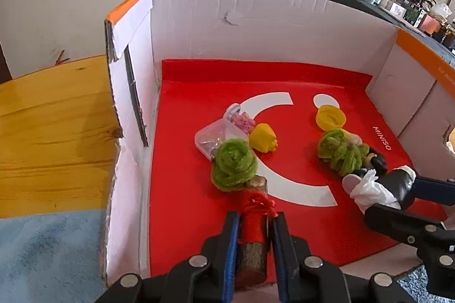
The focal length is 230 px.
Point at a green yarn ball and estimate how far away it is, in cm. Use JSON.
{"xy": [234, 162], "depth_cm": 13.6}
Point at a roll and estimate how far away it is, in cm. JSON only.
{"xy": [388, 183], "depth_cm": 14.6}
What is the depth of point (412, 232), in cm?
10.1
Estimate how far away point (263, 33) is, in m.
0.205
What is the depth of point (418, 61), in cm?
19.2
